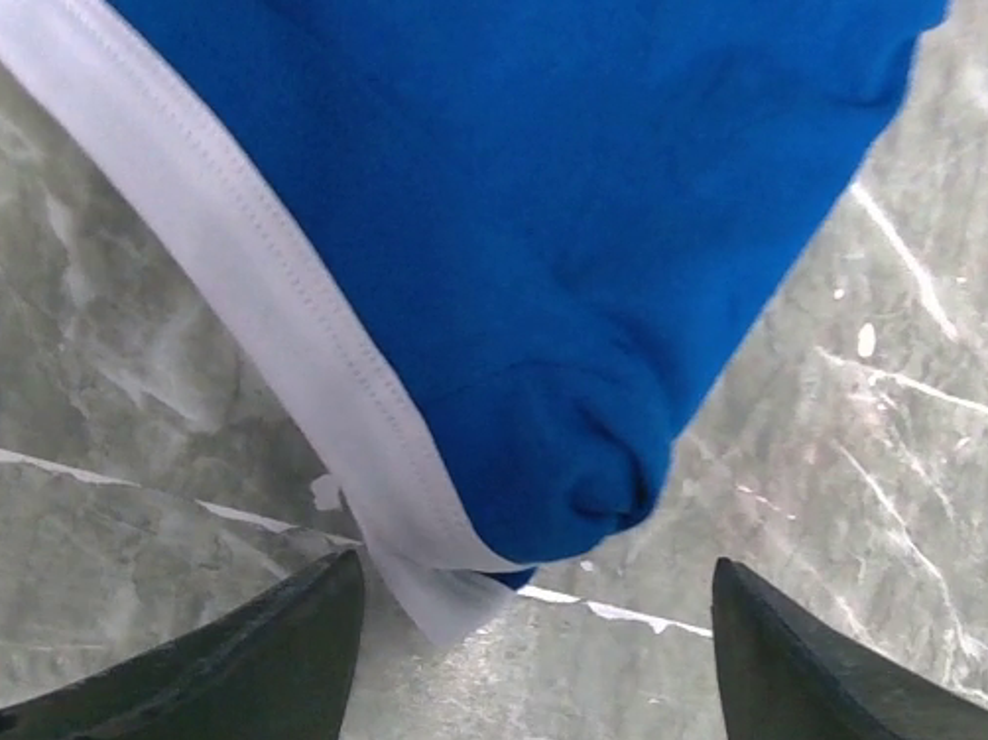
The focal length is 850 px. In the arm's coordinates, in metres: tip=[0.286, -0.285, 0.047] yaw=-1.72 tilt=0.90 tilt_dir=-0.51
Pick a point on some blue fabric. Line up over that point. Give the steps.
Blue fabric: pixel (557, 168)
Spot straight below the gripper: (529, 574)
Offset right in the image ≈ 0.009 m
Offset up in the image ≈ 0.075 m
Image right, in the arm's axes = (cos(yaw), sin(yaw)) = (cos(-1.72), sin(-1.72)) = (-0.149, -0.989)
Image up, in the arm's axes = (-sin(yaw), cos(yaw)) = (0.989, -0.149)
Move = offset right × image right + offset up × image up = 0.009 × (-0.149, -0.989) + 0.075 × (0.989, -0.149) = (0.073, -0.020) m
Target = tip + move = (0.286, -0.285) + (0.073, -0.020) = (0.359, -0.305) m
Length of the move = √(0.073² + (-0.020)²) = 0.076 m
Already lined up (within 0.02 m)? 0.076 ≥ 0.02, so no
